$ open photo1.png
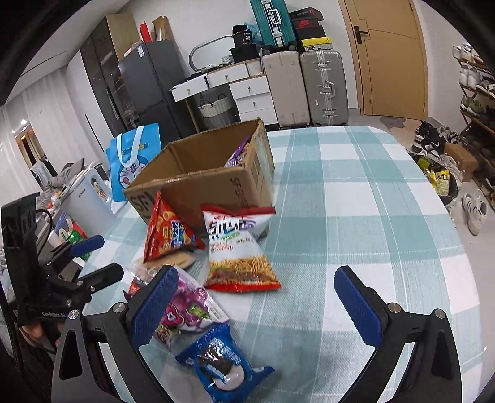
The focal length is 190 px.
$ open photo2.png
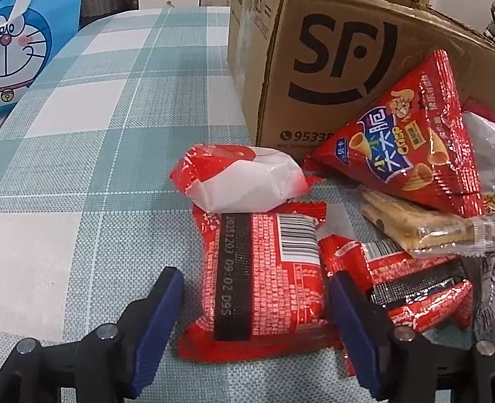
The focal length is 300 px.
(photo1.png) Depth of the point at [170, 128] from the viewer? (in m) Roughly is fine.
2.2 meters

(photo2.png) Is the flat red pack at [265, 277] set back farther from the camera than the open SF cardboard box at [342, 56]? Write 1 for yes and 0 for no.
0

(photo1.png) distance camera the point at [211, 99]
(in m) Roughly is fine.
2.1 meters

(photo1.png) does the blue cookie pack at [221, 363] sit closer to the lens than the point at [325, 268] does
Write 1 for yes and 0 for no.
1

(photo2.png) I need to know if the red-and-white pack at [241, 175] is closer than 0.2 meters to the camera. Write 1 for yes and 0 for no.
1

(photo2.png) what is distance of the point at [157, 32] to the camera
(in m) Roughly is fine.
0.4 meters

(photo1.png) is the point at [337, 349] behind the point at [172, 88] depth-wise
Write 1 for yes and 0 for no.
0

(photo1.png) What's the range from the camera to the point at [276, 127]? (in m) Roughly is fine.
1.9 meters

